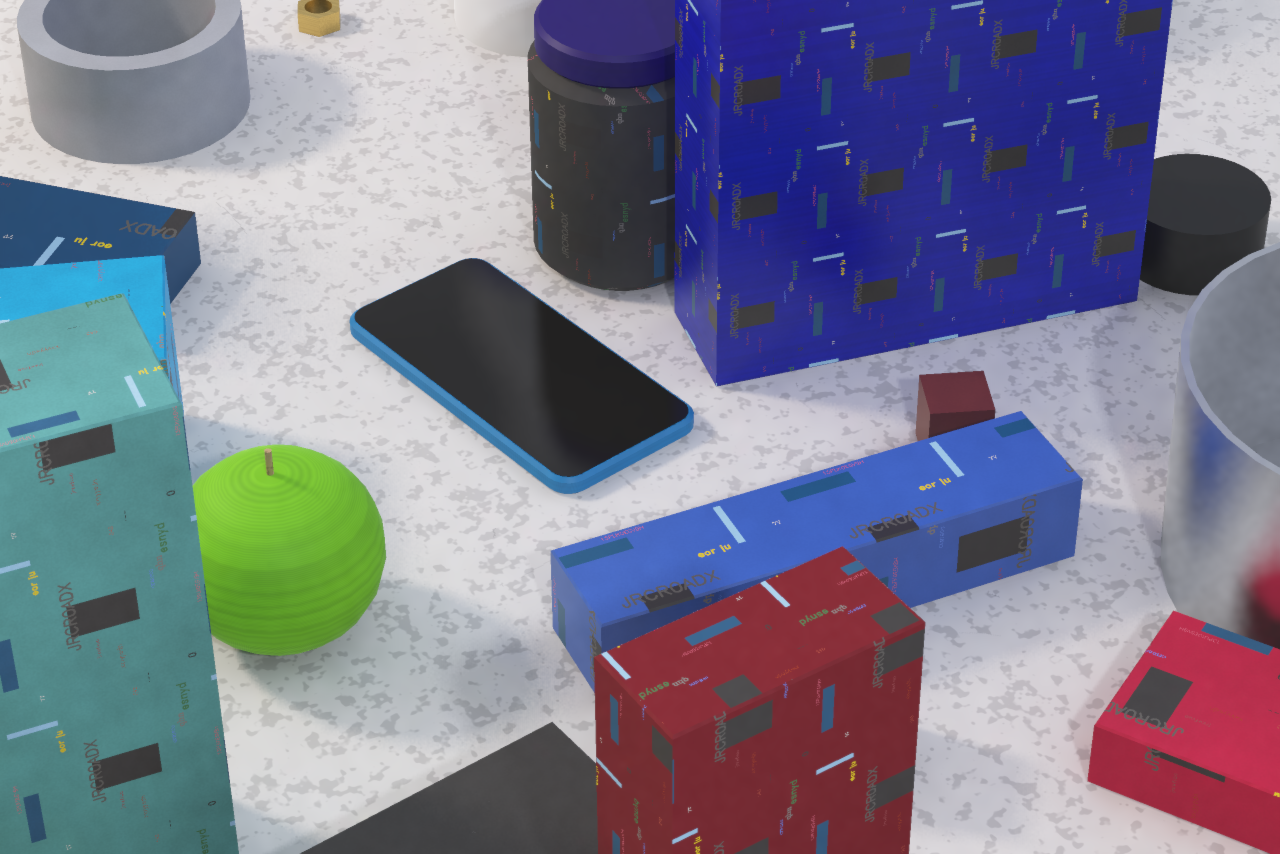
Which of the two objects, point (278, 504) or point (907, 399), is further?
point (907, 399)

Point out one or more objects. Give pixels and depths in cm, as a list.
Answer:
- jar (604, 140): 119.6 cm
- box (868, 506): 107.9 cm

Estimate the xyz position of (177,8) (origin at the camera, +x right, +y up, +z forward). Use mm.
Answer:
(-210, 190, 1372)

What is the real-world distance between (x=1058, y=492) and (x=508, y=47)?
1.371ft

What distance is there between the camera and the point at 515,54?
1.392m

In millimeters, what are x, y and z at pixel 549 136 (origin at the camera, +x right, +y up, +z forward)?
(-36, 116, 1209)

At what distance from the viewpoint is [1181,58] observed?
1388 mm

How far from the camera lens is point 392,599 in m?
1.099

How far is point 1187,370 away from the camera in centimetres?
104.7

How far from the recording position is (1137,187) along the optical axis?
1.202 meters

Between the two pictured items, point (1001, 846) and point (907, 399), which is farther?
point (907, 399)

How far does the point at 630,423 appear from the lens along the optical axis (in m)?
1.165

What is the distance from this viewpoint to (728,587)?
3.432 feet

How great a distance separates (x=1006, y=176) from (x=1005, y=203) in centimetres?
1.3

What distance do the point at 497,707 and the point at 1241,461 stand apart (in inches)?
10.59

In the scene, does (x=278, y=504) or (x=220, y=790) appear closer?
(x=220, y=790)

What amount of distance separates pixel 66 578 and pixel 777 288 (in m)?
0.384

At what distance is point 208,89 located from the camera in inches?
51.96
